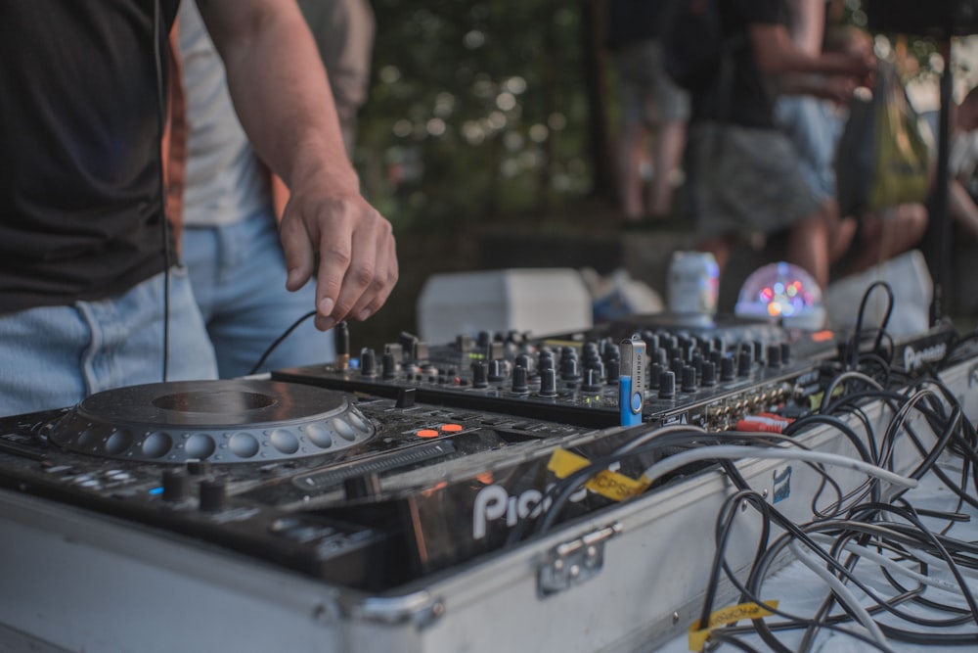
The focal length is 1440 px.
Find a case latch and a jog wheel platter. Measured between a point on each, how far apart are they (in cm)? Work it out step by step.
Case latch: pixel (575, 561), depth ≈ 91.1 cm
Jog wheel platter: pixel (212, 424), depth ≈ 99.2 cm
Gap across the image ≈ 25.8 cm
Depth gap = 99.2 − 91.1 = 8.1 cm
Total distance = √(gap across the image² + depth gap²) = √(25.8² + 8.1²) = 27.0 cm
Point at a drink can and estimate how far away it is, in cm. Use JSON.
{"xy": [693, 283], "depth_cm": 206.3}
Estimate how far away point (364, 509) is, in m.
0.882
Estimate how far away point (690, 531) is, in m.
1.001
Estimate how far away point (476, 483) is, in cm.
91.6
